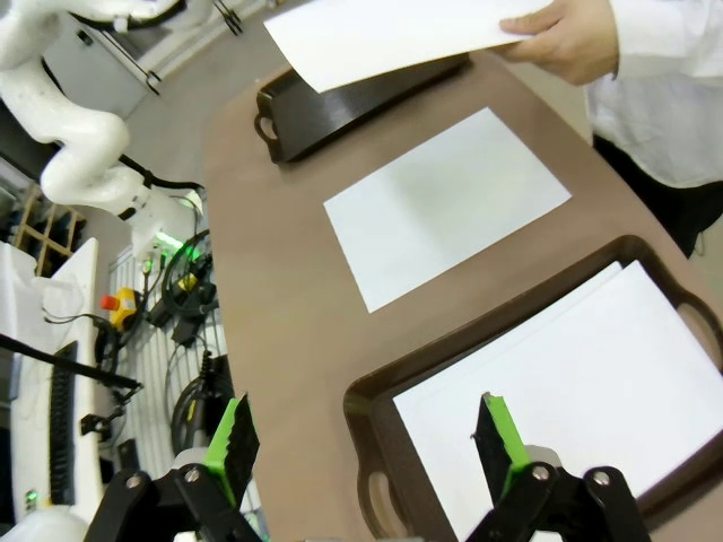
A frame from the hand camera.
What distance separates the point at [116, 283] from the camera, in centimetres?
That's 103 centimetres.
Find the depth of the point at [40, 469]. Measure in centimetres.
Estimated at 79 centimetres.
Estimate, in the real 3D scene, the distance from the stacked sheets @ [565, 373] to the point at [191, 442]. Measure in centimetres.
62 centimetres
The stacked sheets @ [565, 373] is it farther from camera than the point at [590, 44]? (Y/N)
Y
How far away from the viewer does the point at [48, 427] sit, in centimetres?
About 83 centimetres from the camera.
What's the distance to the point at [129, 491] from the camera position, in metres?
Somewhere near 0.08 metres.
